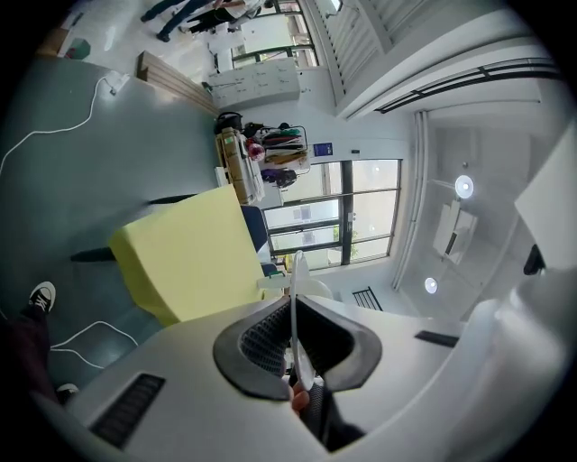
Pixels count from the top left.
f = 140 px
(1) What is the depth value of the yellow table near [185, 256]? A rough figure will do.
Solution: About 0.33 m from the camera.
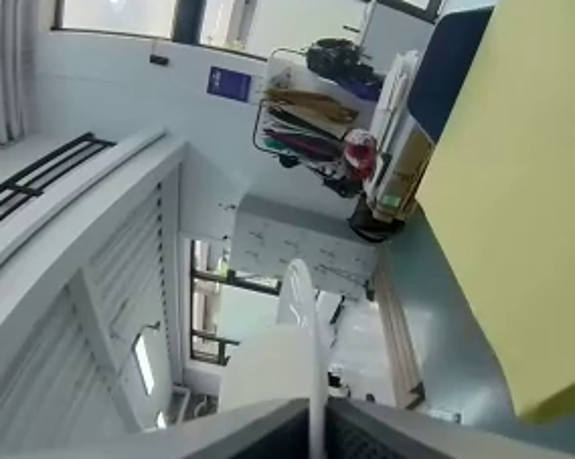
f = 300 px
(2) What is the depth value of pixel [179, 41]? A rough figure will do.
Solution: About 3.12 m from the camera.
